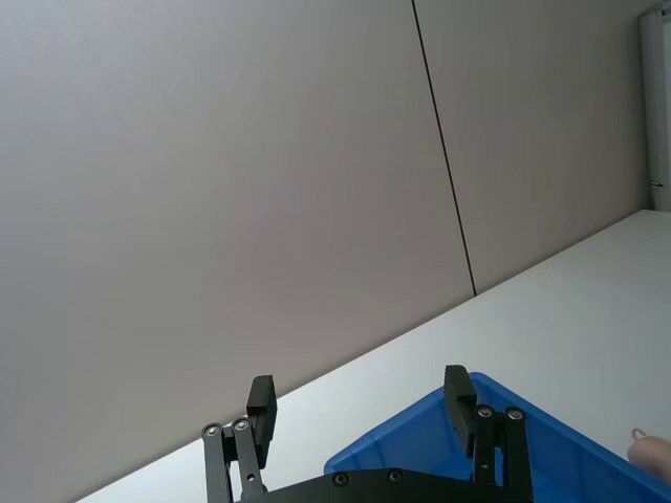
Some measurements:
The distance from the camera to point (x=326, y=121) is 542 millimetres.
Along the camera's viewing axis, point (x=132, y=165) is 464 millimetres out.
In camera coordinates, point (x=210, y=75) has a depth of 480 millimetres.
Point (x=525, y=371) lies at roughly 480 millimetres from the camera.
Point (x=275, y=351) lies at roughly 570 millimetres from the camera.
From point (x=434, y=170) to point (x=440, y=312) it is 228 millimetres.
